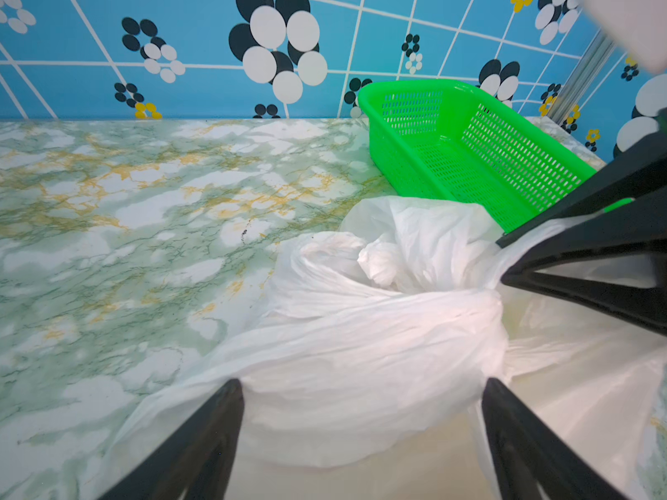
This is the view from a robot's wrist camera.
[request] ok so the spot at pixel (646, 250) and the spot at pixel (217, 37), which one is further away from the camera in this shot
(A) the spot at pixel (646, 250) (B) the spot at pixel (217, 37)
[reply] B
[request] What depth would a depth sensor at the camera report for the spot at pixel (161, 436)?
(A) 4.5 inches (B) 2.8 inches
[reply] A
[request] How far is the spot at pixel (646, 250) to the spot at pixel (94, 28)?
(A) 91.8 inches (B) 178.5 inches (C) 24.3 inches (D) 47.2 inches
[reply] C
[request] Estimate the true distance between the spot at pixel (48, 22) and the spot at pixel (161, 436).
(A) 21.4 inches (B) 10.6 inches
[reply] A
